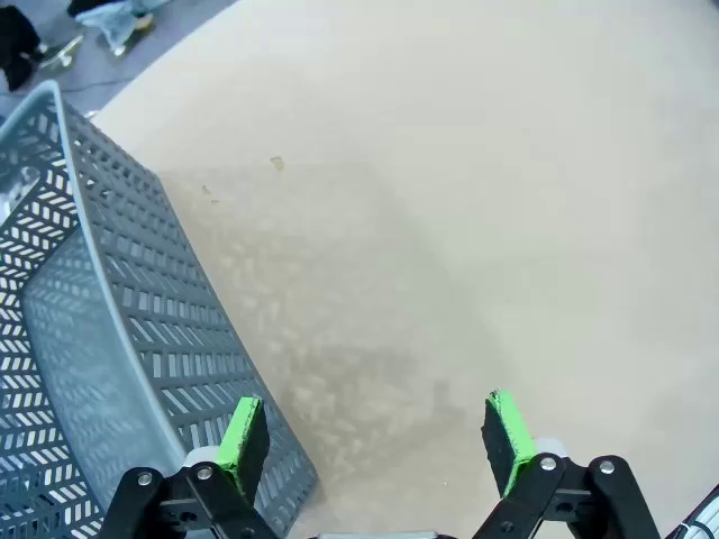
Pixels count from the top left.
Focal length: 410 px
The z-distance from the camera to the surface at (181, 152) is thirty centimetres.
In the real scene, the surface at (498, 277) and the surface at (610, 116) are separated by sixteen centimetres, point to point.
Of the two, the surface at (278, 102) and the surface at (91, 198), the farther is the surface at (278, 102).
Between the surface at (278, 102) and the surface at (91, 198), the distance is seventeen centimetres.
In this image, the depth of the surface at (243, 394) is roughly twenty-two centimetres.
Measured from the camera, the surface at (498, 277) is twenty-four centimetres away.
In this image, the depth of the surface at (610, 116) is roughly twenty-five centimetres.
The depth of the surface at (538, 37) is twenty-seven centimetres.
